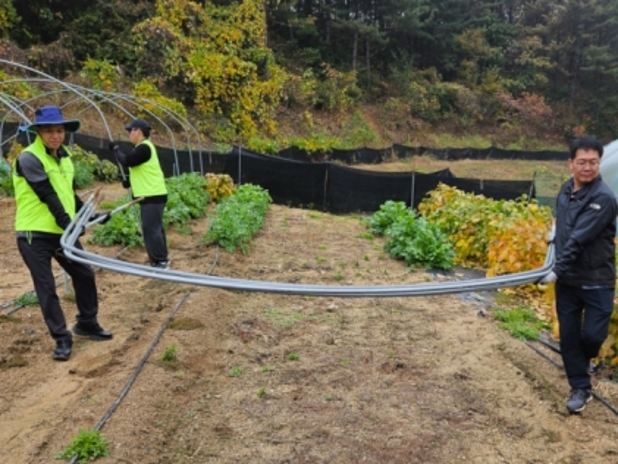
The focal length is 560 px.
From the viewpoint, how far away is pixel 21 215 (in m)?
4.16

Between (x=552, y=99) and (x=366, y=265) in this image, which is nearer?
(x=366, y=265)

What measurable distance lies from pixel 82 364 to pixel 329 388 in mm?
1779

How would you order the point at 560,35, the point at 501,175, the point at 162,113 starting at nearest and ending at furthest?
the point at 162,113 < the point at 501,175 < the point at 560,35

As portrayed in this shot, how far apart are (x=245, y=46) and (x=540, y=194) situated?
14.8 meters

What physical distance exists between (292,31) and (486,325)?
25634mm

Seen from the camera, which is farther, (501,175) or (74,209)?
(501,175)

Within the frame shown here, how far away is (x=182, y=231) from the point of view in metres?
8.97

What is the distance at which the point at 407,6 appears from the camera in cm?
2766

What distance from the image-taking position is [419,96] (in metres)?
29.1

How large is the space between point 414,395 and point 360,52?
29.2 meters

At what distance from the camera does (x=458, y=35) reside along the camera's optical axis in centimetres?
3139

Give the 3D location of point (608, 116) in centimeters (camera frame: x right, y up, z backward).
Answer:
(1857, 720, -3306)

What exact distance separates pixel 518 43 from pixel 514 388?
1299 inches

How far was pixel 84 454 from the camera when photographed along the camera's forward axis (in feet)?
9.92

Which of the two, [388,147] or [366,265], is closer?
[366,265]

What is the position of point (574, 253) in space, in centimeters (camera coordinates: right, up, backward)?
(157, -13, -316)

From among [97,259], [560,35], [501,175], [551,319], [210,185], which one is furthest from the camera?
[560,35]

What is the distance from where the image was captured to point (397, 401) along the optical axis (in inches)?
146

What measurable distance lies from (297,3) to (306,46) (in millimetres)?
2235

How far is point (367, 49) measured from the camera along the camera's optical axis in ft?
94.7

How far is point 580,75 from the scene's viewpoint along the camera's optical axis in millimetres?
34241

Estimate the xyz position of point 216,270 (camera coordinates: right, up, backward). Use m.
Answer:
(-1.08, -0.47, -6.90)
